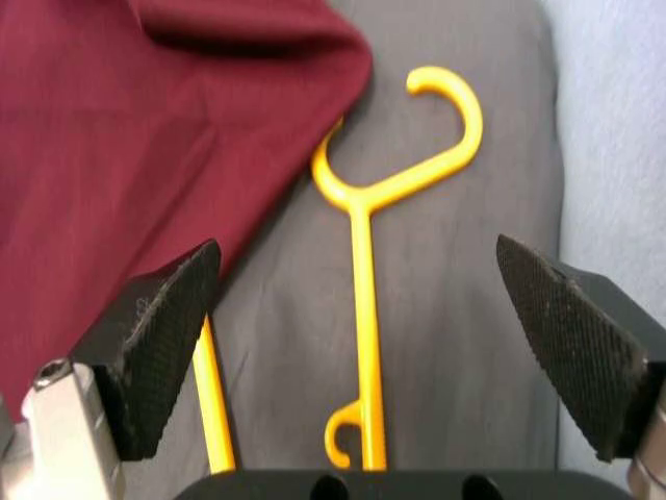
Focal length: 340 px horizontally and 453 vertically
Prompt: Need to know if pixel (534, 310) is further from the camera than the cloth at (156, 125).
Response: no

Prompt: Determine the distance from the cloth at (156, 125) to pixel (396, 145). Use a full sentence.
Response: In the real scene, the cloth at (156, 125) and pixel (396, 145) are separated by 15.2 cm, point to point.

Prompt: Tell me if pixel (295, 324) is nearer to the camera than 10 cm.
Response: no

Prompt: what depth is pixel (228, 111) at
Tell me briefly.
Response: The camera sees pixel (228, 111) at a depth of 21.3 cm.

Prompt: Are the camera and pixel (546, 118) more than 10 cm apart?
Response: yes

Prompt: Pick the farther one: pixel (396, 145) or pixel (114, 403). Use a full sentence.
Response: Of pixel (396, 145) and pixel (114, 403), the one farther from the camera is pixel (396, 145).

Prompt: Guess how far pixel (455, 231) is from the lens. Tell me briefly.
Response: The distance between the lens and pixel (455, 231) is 20.8 cm.

